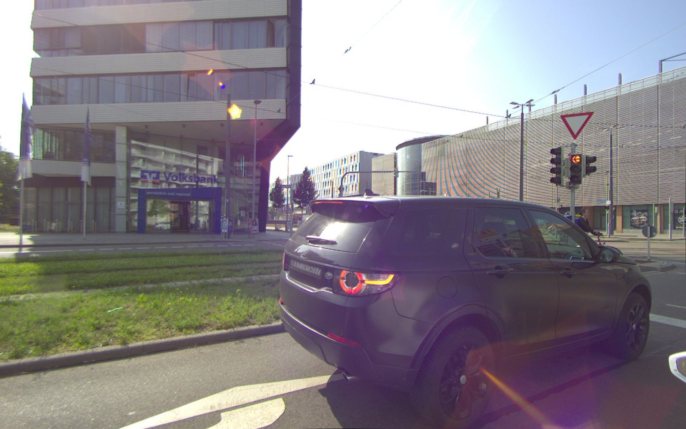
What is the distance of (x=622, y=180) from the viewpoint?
57.1 m

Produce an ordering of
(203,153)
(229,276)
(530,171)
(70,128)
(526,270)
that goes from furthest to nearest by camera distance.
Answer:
(530,171), (203,153), (70,128), (229,276), (526,270)

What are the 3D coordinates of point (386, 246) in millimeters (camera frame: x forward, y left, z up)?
(2356, -272, -192)

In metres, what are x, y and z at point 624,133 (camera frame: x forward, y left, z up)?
(56.58, -44.80, 12.85)

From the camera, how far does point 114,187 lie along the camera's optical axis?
2797 centimetres

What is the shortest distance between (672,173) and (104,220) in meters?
72.4

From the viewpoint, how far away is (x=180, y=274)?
783cm

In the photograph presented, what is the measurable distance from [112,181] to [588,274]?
34873mm

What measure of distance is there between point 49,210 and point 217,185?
1464 cm

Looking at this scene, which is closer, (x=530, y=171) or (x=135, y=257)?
(x=135, y=257)

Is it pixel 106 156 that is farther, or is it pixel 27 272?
pixel 106 156

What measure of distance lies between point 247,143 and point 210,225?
848cm

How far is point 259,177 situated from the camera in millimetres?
32455

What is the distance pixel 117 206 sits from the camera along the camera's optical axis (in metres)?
28.1

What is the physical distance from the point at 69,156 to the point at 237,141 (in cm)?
1348

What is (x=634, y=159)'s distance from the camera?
55.6 m

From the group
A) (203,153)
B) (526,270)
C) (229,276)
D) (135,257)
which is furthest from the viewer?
(203,153)

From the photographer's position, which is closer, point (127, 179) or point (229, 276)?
point (229, 276)

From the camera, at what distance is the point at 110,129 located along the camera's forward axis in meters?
29.5

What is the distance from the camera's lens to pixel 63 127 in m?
28.5

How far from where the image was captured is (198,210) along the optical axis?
120ft

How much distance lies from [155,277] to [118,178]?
83.3 ft

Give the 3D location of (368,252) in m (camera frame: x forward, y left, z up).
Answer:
(2.32, -0.15, -0.23)
